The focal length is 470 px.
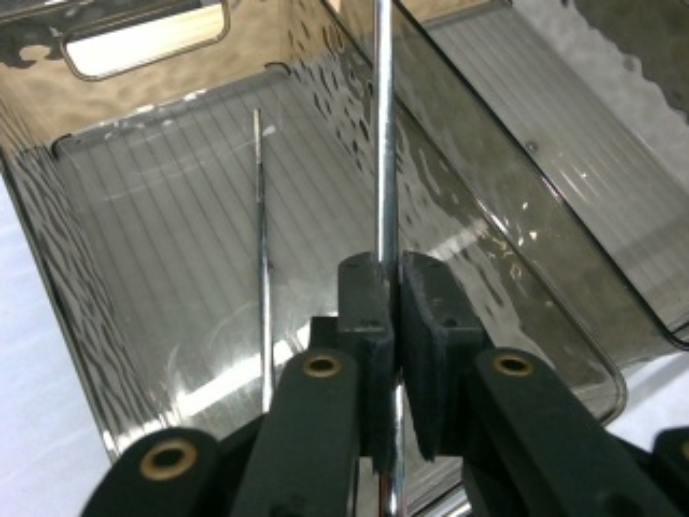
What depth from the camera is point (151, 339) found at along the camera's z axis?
0.737 feet

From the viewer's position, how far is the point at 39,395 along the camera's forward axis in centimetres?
21.1

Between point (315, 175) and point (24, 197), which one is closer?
point (24, 197)

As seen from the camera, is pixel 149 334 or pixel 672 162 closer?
pixel 149 334

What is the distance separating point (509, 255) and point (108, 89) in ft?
0.761

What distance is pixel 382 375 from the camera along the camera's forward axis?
0.079 m

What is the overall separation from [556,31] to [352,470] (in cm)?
36.3

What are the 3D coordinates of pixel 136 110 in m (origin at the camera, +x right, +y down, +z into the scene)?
(-0.124, -0.088, 0.280)

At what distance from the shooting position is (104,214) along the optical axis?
9.86 inches

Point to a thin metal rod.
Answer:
(384, 130)

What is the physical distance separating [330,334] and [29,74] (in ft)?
0.779

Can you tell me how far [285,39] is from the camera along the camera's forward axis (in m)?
0.286

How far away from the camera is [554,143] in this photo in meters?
0.299

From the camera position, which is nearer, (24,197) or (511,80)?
(24,197)

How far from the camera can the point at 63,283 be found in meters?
0.167

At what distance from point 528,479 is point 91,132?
0.293 m

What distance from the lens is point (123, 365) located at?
0.194m

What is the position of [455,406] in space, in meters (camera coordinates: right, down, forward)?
(0.018, 0.025, 0.077)
